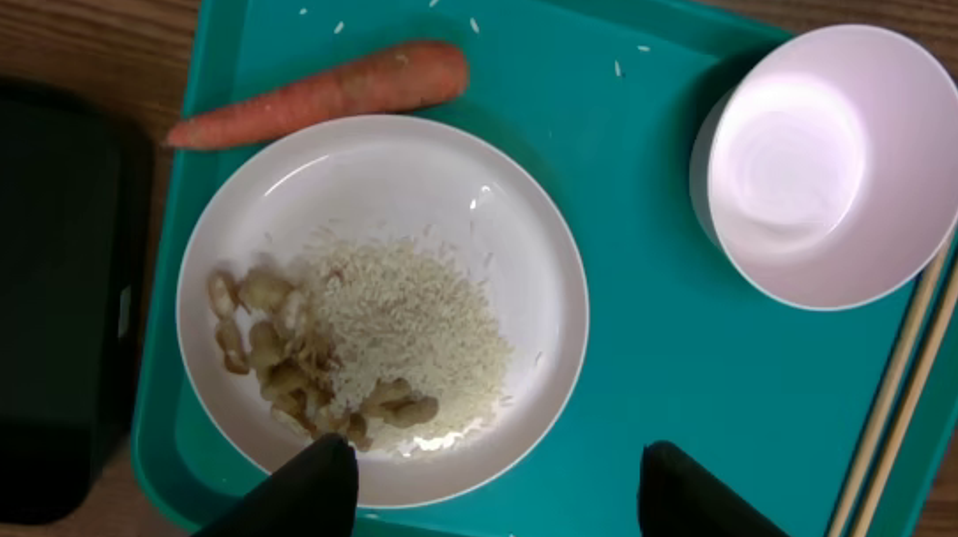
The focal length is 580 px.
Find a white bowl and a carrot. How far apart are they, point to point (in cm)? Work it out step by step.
White bowl: pixel (829, 156), depth ~ 28.4 cm
Carrot: pixel (410, 76), depth ~ 23.6 cm
Offset in the image plane ~ 20.2 cm
Depth offset = 28.4 - 23.6 = 4.8 cm
Total distance = sqrt(offset in the image plane**2 + depth offset**2) = sqrt(20.2**2 + 4.8**2) = 20.8 cm
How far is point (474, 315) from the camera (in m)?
0.276
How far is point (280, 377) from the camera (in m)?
0.262
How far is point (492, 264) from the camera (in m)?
0.275
